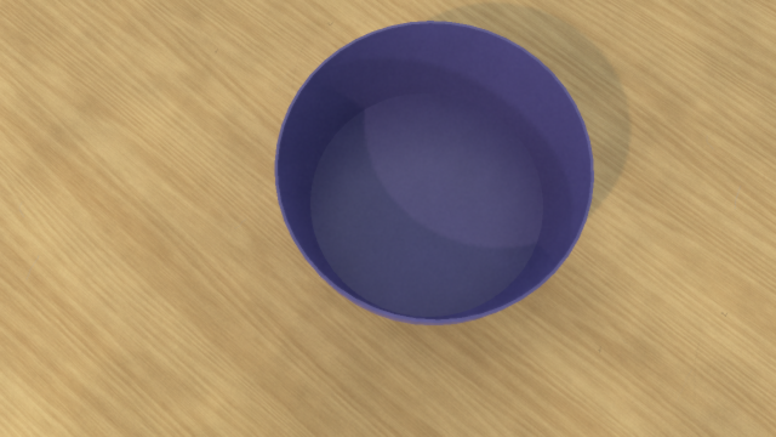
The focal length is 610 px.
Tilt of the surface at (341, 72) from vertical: 3 degrees
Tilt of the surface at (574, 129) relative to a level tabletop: 88 degrees
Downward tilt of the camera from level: 75 degrees
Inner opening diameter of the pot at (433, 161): 4.9 inches
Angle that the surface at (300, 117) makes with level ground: 87 degrees
